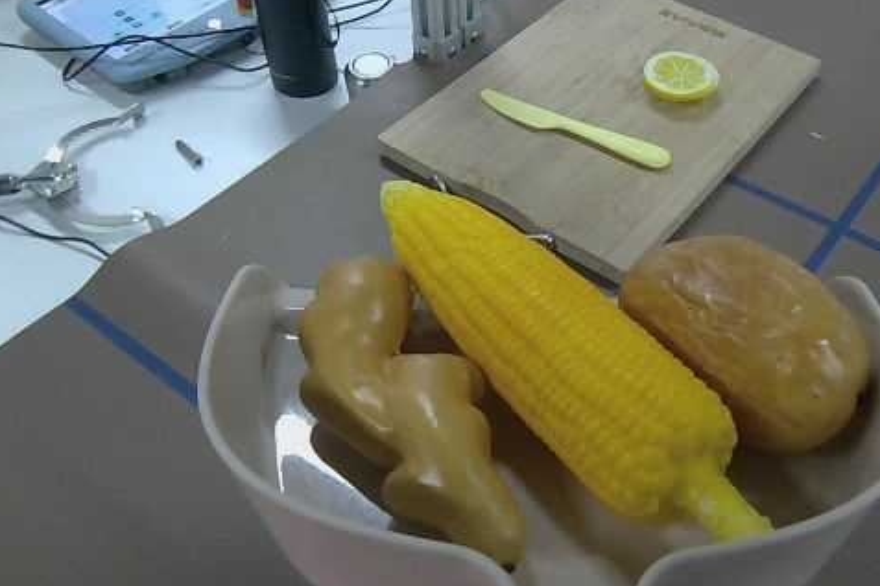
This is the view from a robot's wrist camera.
[request] What does the potato at pixel 757,327 measure across, in cm? Leave out the unit.
[reply] 4.5
[request] Figure out the length of the potato at pixel 757,327. Measure in cm. Leave out the unit.
[reply] 7.3
